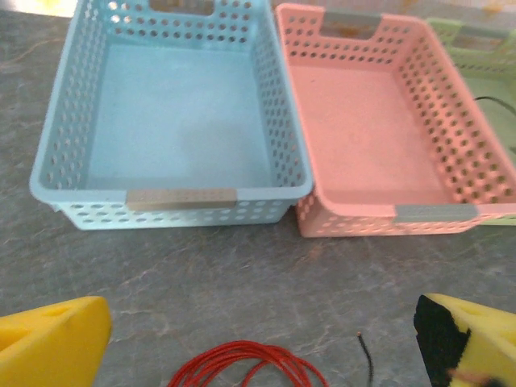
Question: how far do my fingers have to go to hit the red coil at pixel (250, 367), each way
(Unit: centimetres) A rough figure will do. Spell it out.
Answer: left one centimetre, down seventeen centimetres and forward ten centimetres

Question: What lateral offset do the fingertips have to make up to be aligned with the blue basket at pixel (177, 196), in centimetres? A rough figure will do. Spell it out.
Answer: left six centimetres

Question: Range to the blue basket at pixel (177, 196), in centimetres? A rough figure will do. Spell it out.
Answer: twenty-three centimetres

